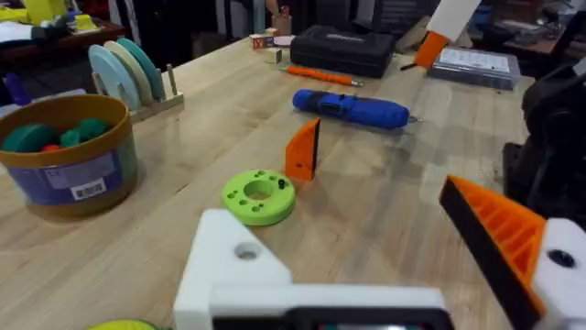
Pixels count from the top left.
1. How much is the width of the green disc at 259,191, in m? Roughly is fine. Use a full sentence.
Measured across, the green disc at 259,191 comes to 0.09 metres.
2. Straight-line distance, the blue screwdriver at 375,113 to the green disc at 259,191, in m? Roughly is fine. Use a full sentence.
The distance of the blue screwdriver at 375,113 from the green disc at 259,191 is about 0.26 metres.
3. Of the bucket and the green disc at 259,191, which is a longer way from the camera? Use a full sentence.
Comparing how far the bucket and the green disc at 259,191 are from the camera, the farther is the green disc.
